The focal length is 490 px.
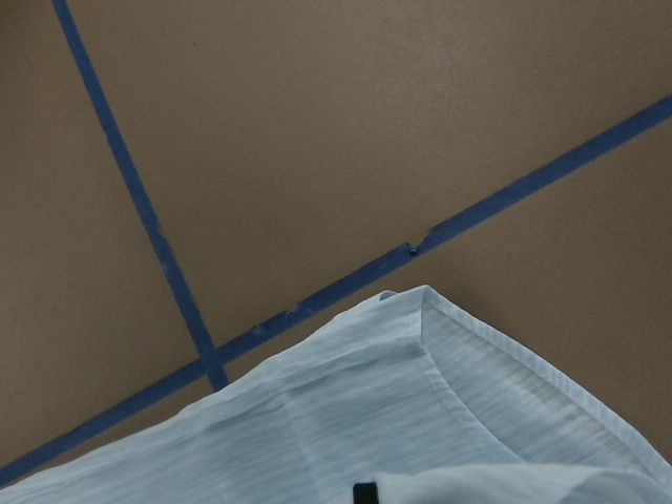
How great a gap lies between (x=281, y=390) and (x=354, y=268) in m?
0.073

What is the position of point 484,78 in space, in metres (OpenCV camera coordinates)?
(0.078, -0.092, 0.259)

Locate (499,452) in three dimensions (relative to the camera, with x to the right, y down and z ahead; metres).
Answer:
(0.075, 0.093, 0.224)

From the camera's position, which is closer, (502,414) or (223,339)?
(502,414)

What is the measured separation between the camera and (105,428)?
26.8cm

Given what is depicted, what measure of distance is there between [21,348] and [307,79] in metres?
0.234

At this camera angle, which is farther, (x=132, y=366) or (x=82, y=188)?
(x=82, y=188)

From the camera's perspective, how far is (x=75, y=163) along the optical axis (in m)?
0.309

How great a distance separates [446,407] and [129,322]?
0.591ft

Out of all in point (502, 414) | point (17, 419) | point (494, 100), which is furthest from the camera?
point (17, 419)

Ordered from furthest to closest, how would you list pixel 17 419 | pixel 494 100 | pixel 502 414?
pixel 17 419, pixel 494 100, pixel 502 414

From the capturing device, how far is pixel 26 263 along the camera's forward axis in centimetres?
30.1

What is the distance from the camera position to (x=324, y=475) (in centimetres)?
23.7

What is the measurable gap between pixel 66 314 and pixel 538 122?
285mm

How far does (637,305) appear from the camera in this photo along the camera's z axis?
8.79 inches

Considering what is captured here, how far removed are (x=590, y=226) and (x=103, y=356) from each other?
269 millimetres

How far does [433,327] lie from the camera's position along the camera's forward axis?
0.240m

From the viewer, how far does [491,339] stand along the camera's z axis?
0.234 m

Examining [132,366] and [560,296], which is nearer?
[560,296]

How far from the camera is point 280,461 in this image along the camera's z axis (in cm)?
24.2

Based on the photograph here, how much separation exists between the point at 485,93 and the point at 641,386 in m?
0.160

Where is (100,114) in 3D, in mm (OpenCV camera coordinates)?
(-153, -88, 313)

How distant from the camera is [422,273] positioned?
247mm
